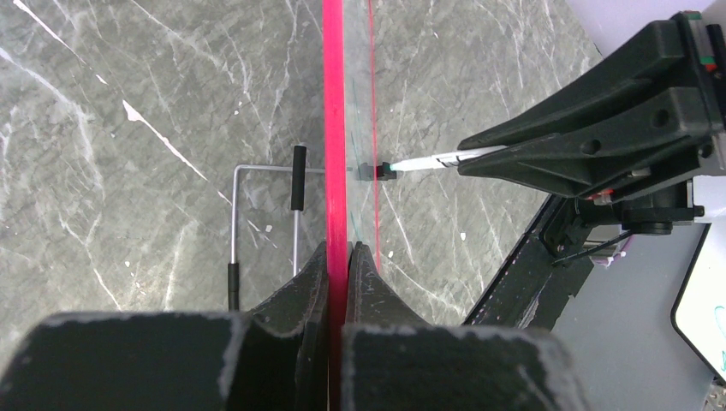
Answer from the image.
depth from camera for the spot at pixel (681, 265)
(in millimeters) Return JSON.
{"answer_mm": 657}
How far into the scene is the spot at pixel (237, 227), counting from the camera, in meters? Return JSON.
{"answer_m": 0.365}
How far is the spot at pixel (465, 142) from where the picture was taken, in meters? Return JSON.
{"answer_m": 0.243}
